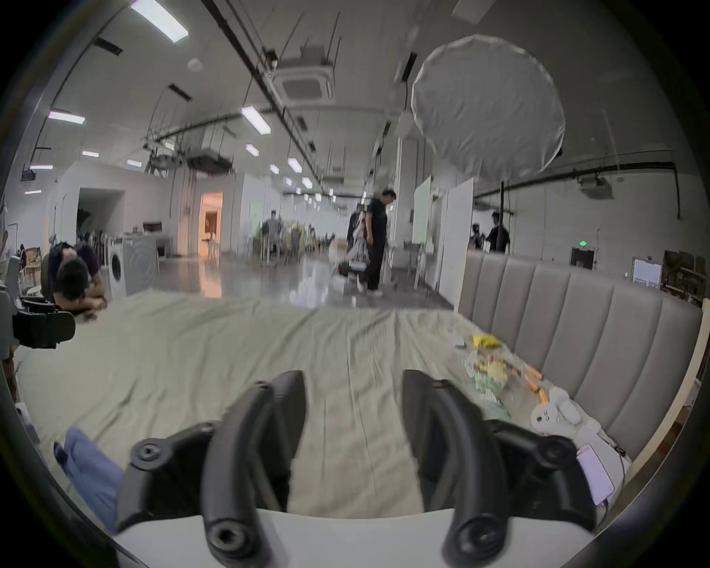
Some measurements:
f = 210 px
> which is deeper pixel (234, 170) or pixel (315, 273)
Reply in plain English.
Pixel (234, 170) is deeper.
> Is pixel (285, 143) farther from the camera than pixel (223, 263), or is it the other way around? Reply in plain English.
That's pixel (285, 143).
> Need depth of pixel (245, 175) from the camera. Measure in meters. Reply in plain English.
Around 6.02 m.
> Less than 10 m from the camera: is that where pixel (276, 156) is?
Yes
> In the actual world, pixel (234, 170) is how far from pixel (378, 364) in meters? Reply in plain English.
Approximately 8.32 m.
> How far from the camera would you say pixel (378, 364) is in meters? Reply in plain English.
That's 0.58 m.
